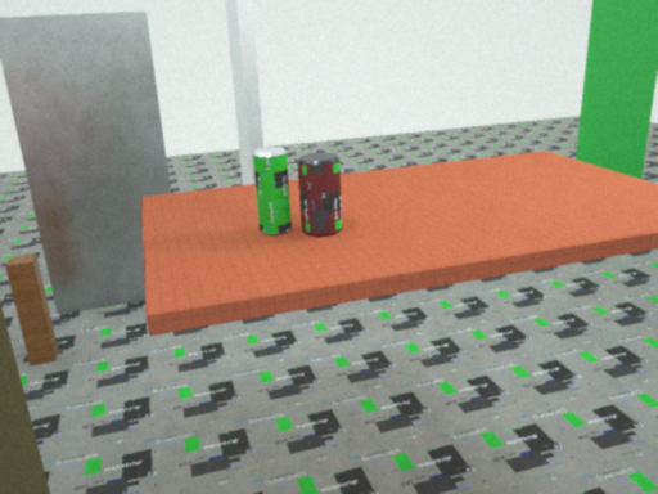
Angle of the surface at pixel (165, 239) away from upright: 90 degrees
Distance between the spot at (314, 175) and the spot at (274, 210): 8.7 cm
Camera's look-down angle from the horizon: 21 degrees
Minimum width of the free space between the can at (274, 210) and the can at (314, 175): 1.7 cm
